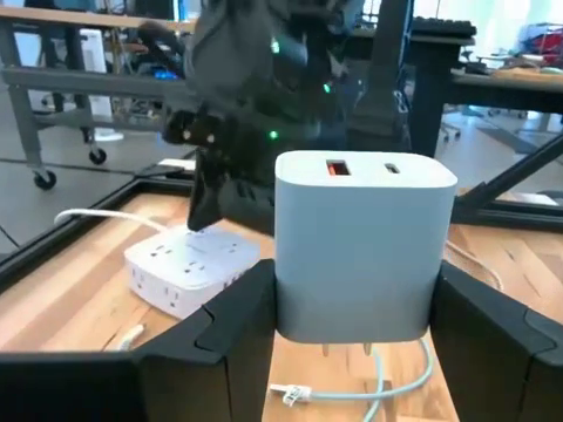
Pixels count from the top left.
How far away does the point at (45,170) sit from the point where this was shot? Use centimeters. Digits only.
269.4
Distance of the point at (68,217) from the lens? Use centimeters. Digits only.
49.8
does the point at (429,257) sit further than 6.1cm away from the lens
yes
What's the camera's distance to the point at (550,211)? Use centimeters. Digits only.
58.6
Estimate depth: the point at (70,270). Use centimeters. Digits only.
42.3
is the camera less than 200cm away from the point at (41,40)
no
